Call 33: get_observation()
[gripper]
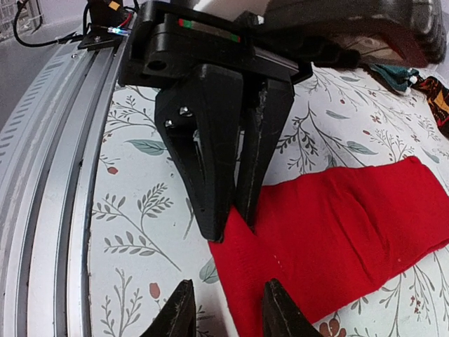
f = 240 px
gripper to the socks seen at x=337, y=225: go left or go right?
Right
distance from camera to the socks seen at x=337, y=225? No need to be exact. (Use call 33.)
13 cm
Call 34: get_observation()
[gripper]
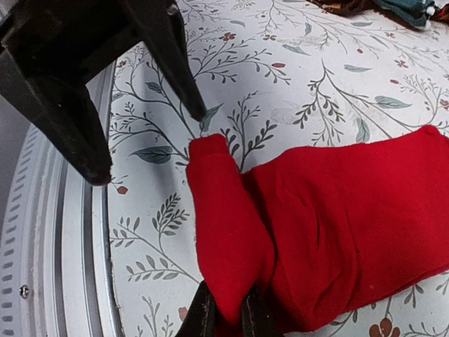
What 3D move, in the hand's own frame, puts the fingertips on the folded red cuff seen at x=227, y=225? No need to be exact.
0 cm to the left, 3 cm up, 0 cm forward
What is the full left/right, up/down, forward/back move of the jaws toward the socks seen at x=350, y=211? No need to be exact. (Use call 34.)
6 cm to the right, 2 cm up, 2 cm forward
